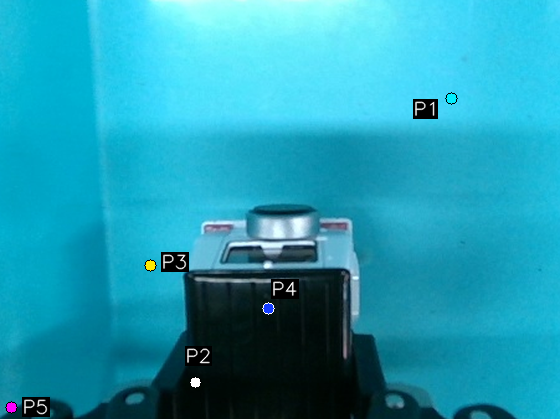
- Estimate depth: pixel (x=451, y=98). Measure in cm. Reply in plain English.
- Maybe 18.6 cm.
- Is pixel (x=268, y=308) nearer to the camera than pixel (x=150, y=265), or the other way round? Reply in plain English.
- The closer one is pixel (x=268, y=308).
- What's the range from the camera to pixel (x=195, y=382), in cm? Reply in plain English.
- Looks like 12.7 cm.
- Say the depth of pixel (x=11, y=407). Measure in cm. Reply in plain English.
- Close to 15.4 cm.
